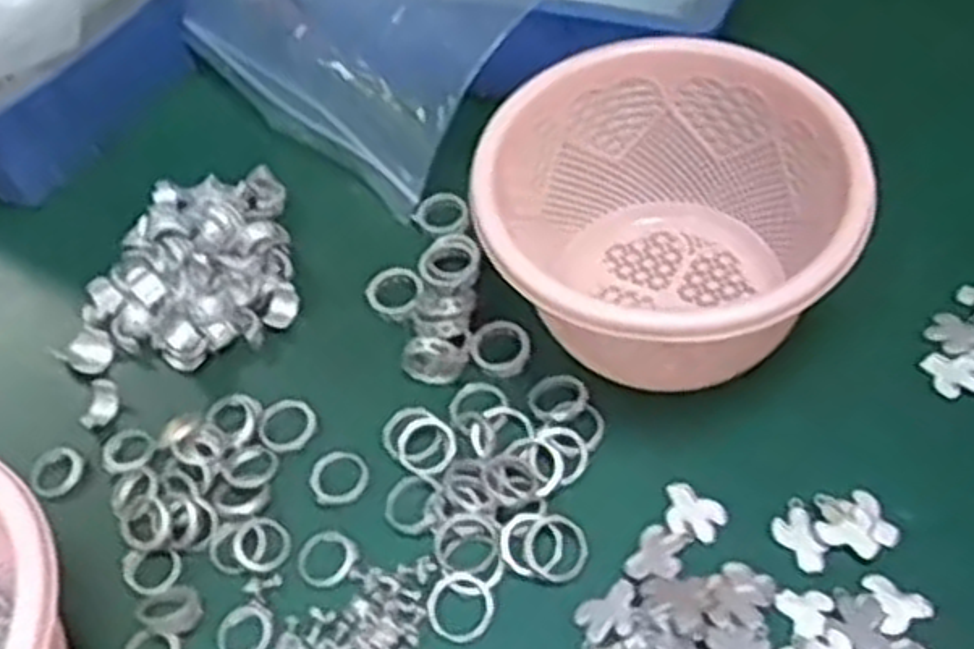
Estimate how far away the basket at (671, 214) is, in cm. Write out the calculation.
Opposite edges: (471, 214), (876, 214)
True size: about 16.9 cm
Size in the image = 876 - 471 = 405 px
Focal length: about 1120 px
Depth = focal length * true size / size in the image = 1120 * 16.9 / 405 = 46.7 cm
